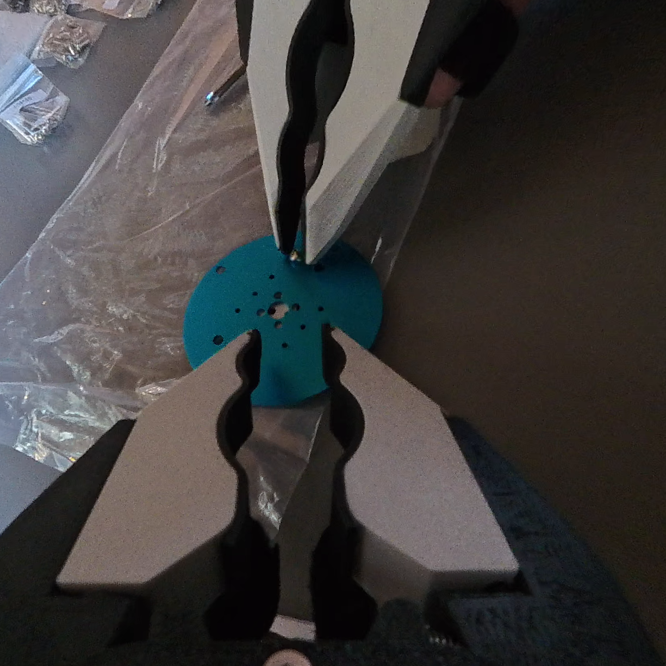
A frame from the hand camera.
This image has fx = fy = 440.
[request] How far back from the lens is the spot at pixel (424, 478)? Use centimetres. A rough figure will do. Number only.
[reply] 8
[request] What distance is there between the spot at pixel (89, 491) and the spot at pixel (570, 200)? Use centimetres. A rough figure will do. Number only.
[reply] 18
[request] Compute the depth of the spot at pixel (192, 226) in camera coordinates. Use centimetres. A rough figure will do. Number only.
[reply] 20
